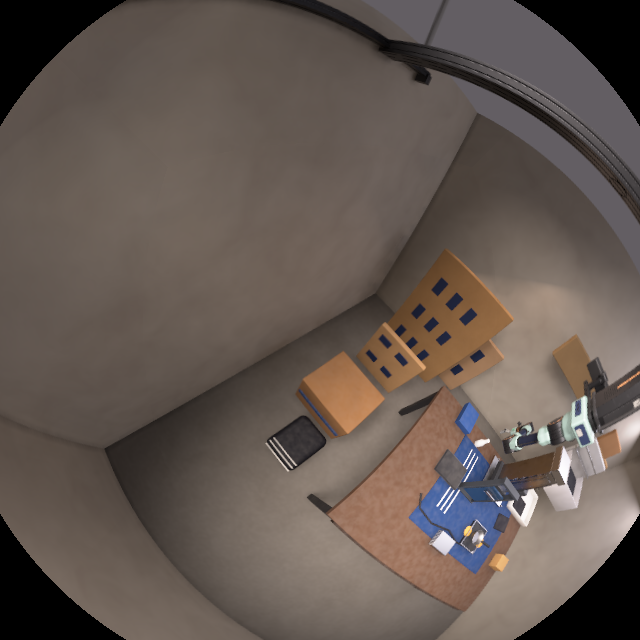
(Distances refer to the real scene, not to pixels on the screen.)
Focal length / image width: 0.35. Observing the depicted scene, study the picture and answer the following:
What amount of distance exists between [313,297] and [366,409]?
101.0cm

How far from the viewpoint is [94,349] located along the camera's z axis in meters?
0.665

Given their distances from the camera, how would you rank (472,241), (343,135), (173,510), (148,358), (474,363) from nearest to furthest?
(343,135), (148,358), (173,510), (472,241), (474,363)

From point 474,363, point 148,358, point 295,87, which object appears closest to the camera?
point 295,87

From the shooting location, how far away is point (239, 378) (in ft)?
6.519

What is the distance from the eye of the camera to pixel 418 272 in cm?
240.9

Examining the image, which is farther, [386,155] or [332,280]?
[332,280]

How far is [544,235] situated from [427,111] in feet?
4.632

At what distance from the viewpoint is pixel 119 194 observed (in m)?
0.403

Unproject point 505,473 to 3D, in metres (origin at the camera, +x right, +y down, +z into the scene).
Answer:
(1.478, 1.223, 1.056)

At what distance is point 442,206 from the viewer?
1.820 meters

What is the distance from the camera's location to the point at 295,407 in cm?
196.5

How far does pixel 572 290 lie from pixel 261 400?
10.045 feet

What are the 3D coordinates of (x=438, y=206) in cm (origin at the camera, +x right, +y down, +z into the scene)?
(119.2, -114.2, 185.3)

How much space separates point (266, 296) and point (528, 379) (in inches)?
110.33

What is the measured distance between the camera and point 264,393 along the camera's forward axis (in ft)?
6.461

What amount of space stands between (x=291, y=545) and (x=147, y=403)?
5.422ft

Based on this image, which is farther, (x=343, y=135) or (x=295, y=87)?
(x=343, y=135)

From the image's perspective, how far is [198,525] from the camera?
3.647 feet

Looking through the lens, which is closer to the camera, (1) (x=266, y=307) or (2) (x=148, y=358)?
(2) (x=148, y=358)

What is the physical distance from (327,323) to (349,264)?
3.008 feet

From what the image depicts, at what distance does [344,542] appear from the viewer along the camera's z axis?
1.288 meters

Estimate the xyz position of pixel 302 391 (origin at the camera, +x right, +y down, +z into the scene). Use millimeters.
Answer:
(-147, 599, 1823)
